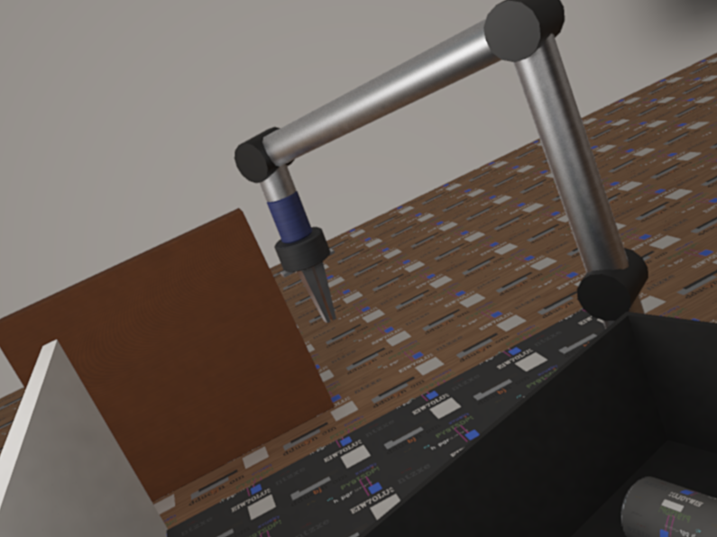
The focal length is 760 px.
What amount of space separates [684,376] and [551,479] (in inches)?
7.14

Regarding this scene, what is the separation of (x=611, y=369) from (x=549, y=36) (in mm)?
374

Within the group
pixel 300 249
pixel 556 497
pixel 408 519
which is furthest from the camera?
pixel 300 249

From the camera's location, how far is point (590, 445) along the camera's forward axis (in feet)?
2.65

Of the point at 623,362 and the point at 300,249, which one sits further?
the point at 300,249

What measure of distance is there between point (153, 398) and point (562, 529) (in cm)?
205.3

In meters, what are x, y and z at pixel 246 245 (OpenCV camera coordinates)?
(-0.381, -0.078, 2.601)

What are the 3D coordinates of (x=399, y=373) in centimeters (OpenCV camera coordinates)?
(15.2, 39.4, 285.9)

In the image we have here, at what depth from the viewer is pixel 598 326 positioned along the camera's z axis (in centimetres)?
118.0

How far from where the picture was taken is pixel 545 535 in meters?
0.78

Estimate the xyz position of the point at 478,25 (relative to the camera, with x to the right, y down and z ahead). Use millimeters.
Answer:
(139, -282, 885)

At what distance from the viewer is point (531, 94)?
87.4cm

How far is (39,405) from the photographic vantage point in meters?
0.83

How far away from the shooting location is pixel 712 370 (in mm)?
771

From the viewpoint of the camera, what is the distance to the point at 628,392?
83.4cm

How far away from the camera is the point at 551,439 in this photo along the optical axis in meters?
0.77

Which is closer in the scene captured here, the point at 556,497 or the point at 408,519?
the point at 408,519

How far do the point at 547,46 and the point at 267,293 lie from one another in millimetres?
1910

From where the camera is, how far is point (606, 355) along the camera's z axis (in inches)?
31.95

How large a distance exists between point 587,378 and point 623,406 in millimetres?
69

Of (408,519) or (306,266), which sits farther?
(306,266)

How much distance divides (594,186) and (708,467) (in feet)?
1.09

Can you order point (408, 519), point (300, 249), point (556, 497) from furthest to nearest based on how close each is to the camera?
point (300, 249) → point (556, 497) → point (408, 519)
